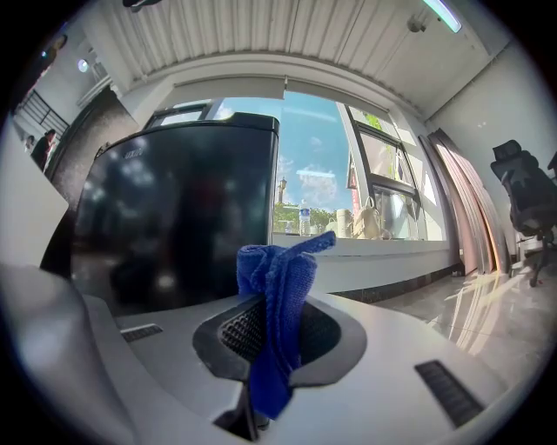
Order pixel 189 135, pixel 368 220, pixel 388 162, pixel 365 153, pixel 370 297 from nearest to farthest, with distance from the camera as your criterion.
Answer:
pixel 189 135, pixel 370 297, pixel 368 220, pixel 365 153, pixel 388 162

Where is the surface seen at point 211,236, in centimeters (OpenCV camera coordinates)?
(-7.5, 1.4, 12.9)

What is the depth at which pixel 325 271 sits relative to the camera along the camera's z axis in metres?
0.643

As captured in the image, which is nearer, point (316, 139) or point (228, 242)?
point (228, 242)

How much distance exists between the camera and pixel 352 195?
4.371 ft

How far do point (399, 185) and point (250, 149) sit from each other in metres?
1.859

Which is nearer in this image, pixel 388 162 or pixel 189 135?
pixel 189 135

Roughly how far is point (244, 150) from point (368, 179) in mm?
1349

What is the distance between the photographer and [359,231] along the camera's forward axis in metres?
0.791

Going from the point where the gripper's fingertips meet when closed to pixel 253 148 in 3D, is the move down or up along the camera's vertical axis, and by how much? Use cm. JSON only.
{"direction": "up", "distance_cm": 14.2}

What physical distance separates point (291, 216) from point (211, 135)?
3.529 feet

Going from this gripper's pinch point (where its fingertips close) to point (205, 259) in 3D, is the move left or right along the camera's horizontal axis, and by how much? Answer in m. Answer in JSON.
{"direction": "left", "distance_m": 0.076}

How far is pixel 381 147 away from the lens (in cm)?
146.1

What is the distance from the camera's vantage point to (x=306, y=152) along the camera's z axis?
1337 mm

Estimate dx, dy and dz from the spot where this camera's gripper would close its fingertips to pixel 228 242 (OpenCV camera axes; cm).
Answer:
(-4.8, -3.4, 2.3)

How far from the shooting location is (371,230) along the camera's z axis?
79.5 centimetres

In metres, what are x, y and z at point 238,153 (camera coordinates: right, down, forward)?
(-0.050, -0.081, 0.137)

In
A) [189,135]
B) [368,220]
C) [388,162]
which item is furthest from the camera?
[388,162]

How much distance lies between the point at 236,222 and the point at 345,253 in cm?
67.7

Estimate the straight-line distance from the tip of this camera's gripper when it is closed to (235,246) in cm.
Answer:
5.6

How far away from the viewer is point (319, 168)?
1.327 meters

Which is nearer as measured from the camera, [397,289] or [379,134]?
[397,289]

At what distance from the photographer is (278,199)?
121.2 centimetres

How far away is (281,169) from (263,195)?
121.9cm

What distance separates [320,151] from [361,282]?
1376 millimetres

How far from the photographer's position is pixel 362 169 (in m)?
1.137

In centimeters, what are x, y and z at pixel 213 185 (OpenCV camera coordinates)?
(-7.8, -4.4, 13.7)
